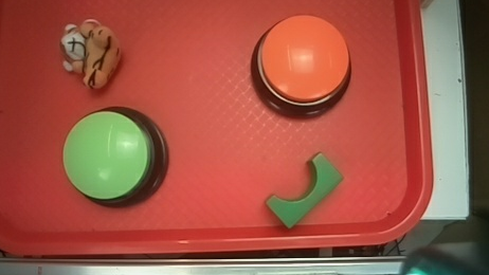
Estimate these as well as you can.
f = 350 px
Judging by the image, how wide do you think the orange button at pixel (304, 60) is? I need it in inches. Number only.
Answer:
2.9
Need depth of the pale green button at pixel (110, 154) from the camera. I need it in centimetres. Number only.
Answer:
27.2
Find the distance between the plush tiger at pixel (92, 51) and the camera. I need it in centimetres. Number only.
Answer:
28.1
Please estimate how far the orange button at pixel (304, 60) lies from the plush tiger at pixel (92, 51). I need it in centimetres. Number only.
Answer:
17.5
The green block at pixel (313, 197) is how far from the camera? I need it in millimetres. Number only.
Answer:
293
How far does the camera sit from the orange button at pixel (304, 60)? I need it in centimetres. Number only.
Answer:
28.2
